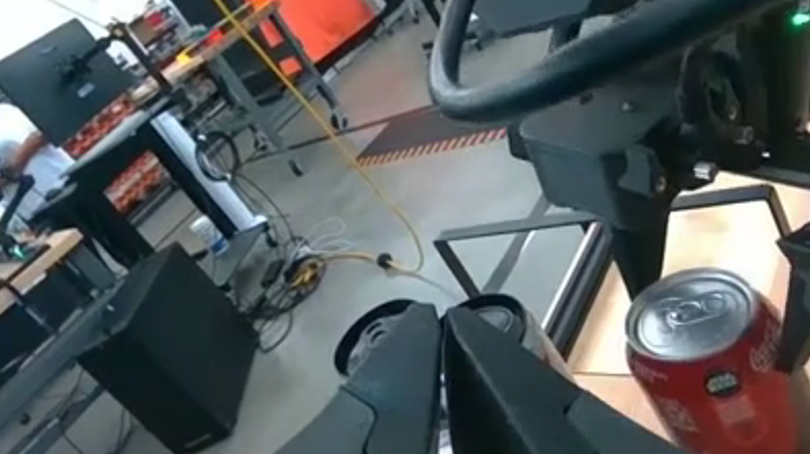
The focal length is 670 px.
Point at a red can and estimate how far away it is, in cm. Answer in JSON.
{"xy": [720, 364], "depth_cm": 26.3}
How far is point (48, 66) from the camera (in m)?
2.948
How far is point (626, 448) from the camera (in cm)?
6.1
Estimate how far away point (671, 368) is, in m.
0.271
